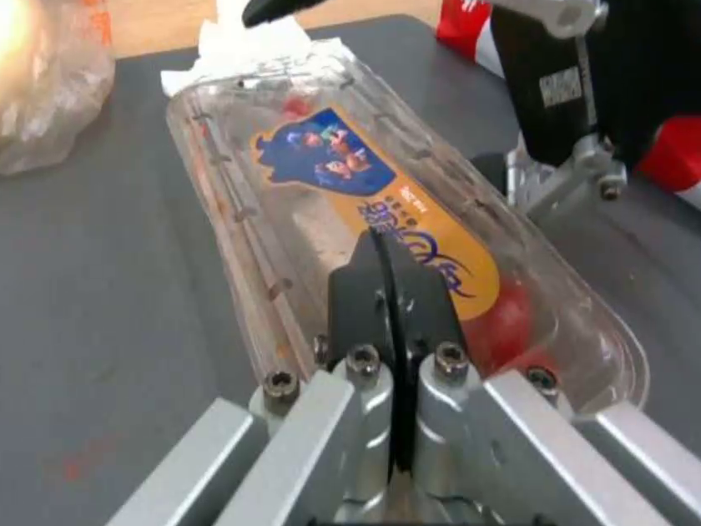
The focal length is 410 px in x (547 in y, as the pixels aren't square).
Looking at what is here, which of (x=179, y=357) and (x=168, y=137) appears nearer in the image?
(x=179, y=357)

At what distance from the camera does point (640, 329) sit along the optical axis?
0.593 ft

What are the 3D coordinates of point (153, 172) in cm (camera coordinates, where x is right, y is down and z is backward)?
(-11.0, -3.8, -22.2)

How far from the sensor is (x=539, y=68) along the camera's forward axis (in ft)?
0.418

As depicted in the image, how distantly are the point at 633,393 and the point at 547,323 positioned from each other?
0.036 metres

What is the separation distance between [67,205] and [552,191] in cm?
22.1

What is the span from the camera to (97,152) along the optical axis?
8.99 inches

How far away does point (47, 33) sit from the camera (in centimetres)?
20.6

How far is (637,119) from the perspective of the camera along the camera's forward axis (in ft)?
0.408

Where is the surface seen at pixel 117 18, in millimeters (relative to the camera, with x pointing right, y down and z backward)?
(-244, -192, -413)

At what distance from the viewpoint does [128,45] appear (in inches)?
14.54

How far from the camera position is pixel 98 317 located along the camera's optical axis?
0.160 meters

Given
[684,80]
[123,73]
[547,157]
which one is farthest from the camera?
[123,73]

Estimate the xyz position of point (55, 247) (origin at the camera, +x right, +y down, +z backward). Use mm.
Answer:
(-136, -5, -181)

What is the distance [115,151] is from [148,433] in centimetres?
15.2

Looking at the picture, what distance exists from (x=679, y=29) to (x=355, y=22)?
1.118 ft

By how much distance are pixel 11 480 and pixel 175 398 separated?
50 millimetres

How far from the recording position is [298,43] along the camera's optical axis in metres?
0.323

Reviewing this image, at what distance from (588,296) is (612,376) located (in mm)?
35

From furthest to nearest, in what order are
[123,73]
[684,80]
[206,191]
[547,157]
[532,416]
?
[123,73], [206,191], [547,157], [684,80], [532,416]

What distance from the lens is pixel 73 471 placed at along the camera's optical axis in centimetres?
12.4

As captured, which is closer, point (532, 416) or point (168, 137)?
point (532, 416)
